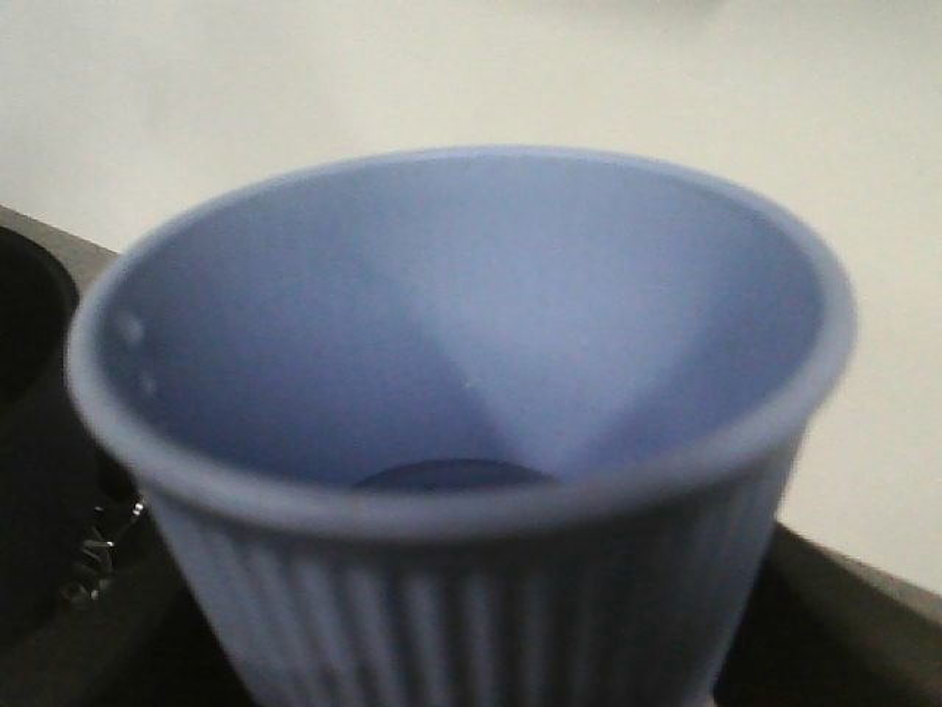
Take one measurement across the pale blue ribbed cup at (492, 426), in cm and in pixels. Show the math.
True span ≈ 6.1 cm
Opposite edges: (90, 426), (804, 426)
Span in the image = 804 − 90 = 714 px
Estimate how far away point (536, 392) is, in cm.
13.2
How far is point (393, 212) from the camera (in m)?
0.118
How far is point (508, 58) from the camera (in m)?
0.359
